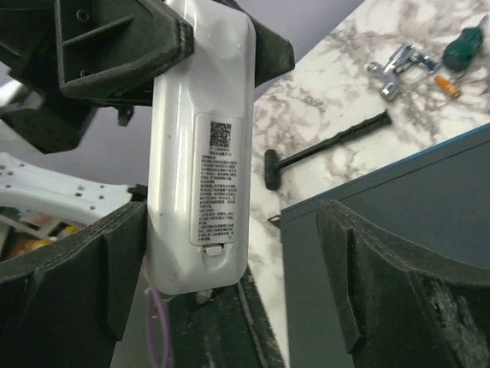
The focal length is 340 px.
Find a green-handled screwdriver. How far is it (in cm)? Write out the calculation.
Location: (466, 46)
Endpoints: (459, 36), (478, 49)
Apparent size = √((478 - 459)² + (49 - 36)²) = 23 px
Physical size ≈ 2.8 cm
Depth = focal length · physical size / apparent size = 340 · 2.8 / 23 = 41.4 cm
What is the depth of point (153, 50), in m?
0.13
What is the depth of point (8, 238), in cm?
226.9
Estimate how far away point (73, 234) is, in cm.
10.2
